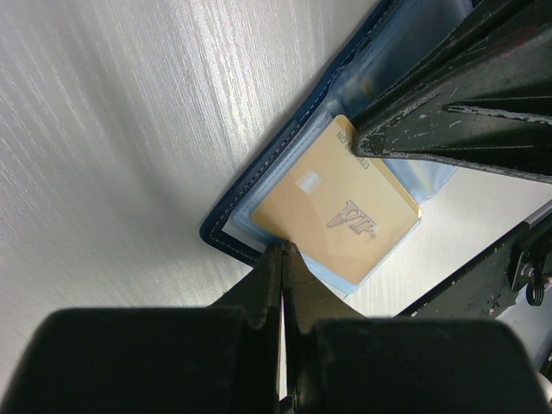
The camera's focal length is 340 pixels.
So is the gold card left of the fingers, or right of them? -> right
